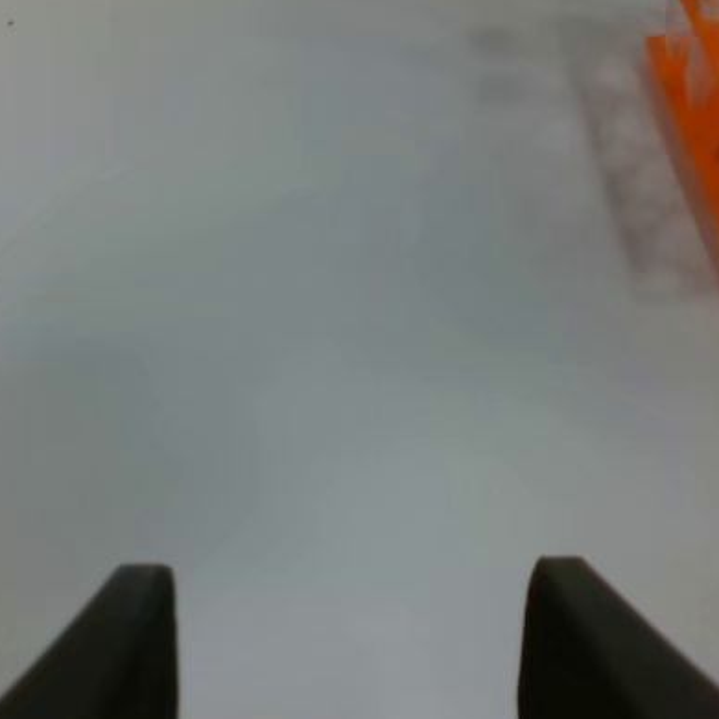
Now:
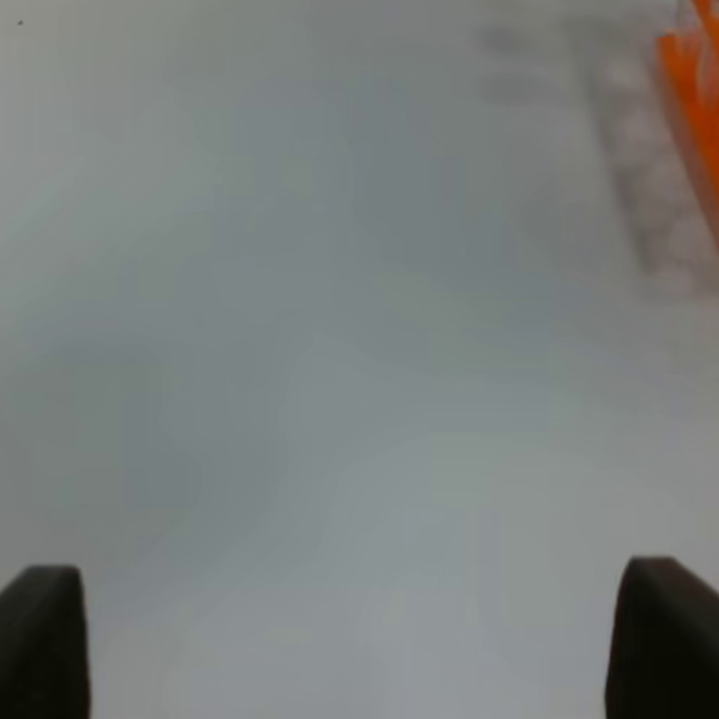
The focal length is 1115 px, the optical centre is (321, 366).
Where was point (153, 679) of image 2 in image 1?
hidden
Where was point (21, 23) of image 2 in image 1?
[10, 23]
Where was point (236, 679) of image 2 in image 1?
[224, 681]
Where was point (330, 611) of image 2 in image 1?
[319, 613]
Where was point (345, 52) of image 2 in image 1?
[335, 53]
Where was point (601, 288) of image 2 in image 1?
[591, 289]
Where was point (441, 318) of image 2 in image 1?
[431, 319]
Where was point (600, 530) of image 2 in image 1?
[589, 531]
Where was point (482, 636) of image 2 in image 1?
[470, 638]
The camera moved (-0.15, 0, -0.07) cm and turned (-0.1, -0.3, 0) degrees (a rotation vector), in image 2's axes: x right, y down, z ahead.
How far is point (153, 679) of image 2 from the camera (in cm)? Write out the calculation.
Match in image 1: hidden, so can't triangulate
Depth ≈ 30.4 cm
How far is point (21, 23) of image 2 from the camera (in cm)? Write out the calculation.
Match in image 1: (10, 23)
Lens distortion: small
Without the rotation = (10, 23) rotated by (0.1, 0.3, 0) degrees = (16, 21)
Disparity in x = 16 - 21 = -5 px, too small to triangulate
Depth ≈ 51.3 cm
